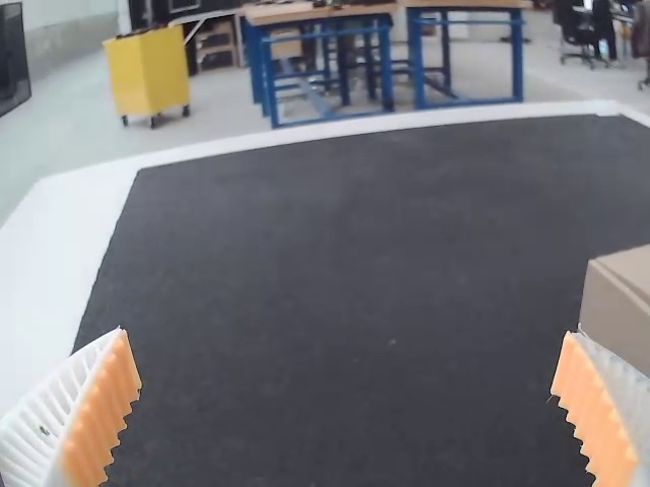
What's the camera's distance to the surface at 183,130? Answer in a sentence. The surface at 183,130 has a depth from the camera of 3.72 m.
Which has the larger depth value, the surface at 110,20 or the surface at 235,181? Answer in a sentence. Of the surface at 110,20 and the surface at 235,181, the one farther from the camera is the surface at 110,20.
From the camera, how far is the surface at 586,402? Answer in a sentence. From where the picture was taken, the surface at 586,402 is about 0.11 m away.
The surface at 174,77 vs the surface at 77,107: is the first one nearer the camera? Yes.
